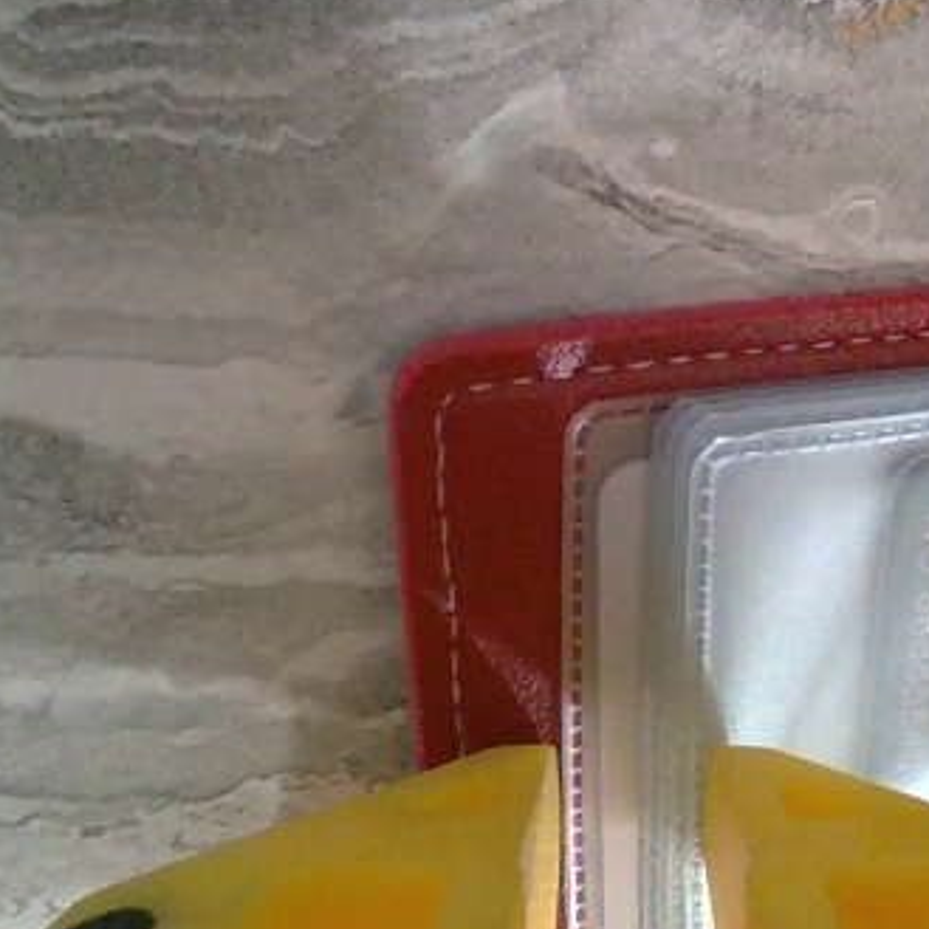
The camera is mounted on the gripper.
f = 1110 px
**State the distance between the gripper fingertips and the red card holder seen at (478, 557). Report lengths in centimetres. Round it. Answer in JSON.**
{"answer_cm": 3}

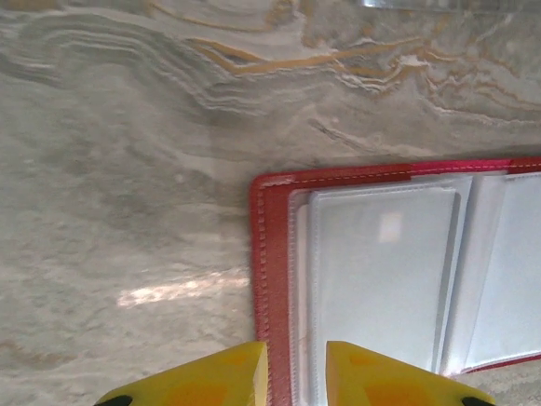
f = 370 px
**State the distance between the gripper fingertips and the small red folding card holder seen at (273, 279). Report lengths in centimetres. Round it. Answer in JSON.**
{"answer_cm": 4}

